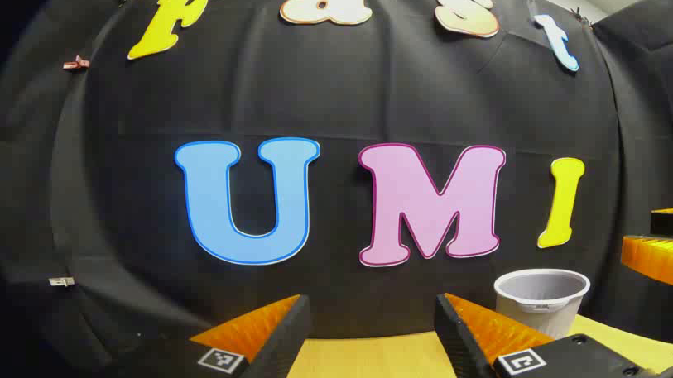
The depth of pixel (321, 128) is 48.2 cm.
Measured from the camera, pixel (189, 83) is 47.3 cm away.
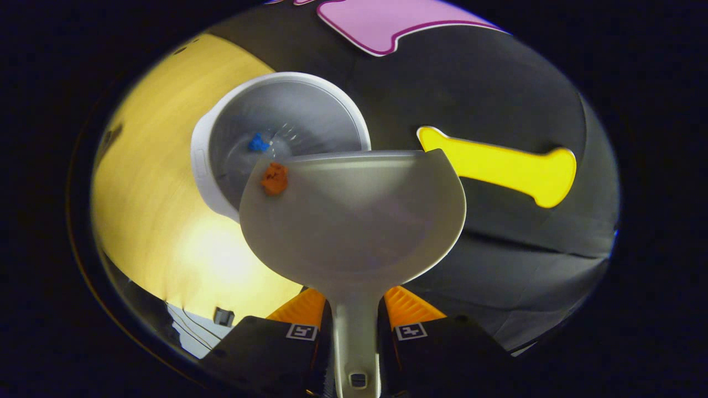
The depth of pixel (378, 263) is 15.1 cm.
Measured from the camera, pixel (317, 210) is 17.9 cm away.
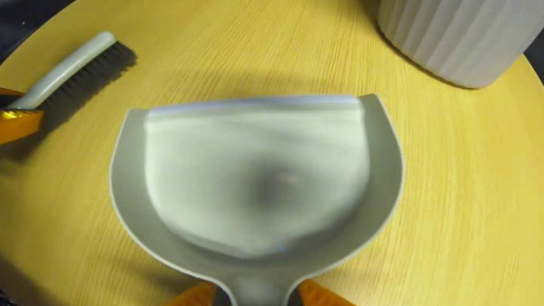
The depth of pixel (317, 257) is 14.2 cm.
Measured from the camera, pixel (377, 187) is 16.2 cm away.
